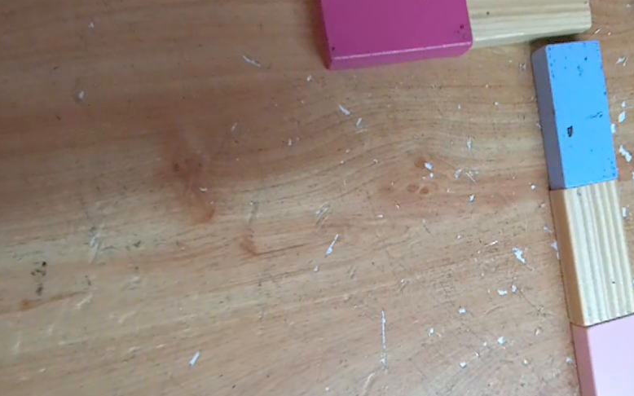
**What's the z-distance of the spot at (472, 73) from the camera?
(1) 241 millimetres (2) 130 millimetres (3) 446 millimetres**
1

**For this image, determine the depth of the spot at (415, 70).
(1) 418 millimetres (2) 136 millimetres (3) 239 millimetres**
3

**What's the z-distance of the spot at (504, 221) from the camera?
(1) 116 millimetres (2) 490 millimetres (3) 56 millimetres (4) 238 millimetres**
4

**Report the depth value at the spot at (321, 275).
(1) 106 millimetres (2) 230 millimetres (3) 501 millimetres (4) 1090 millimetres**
2

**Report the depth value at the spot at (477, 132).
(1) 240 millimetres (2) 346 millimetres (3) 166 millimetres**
1

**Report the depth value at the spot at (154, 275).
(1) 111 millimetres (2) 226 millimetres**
2

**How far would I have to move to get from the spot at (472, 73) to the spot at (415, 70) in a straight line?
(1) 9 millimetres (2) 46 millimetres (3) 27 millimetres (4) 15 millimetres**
3

